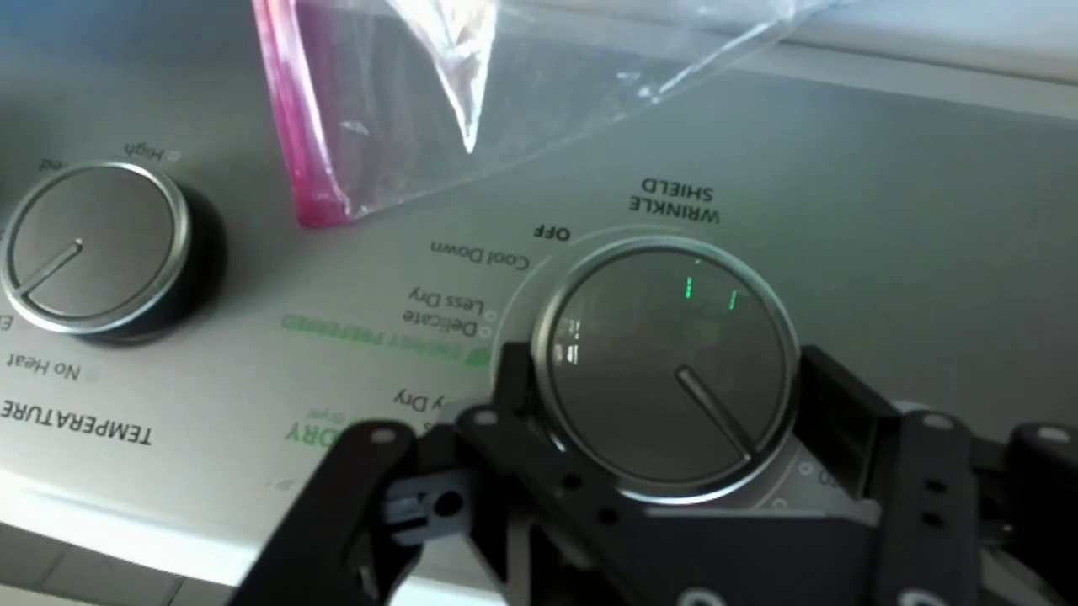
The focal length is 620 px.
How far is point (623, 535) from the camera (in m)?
0.08
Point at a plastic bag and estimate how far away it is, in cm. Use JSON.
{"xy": [428, 89], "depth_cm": 17.5}
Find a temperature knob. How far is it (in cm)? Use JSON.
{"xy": [114, 247], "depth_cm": 16.2}
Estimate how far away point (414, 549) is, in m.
0.12
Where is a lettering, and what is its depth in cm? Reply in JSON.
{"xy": [80, 423], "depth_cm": 16.8}
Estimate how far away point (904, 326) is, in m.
0.17
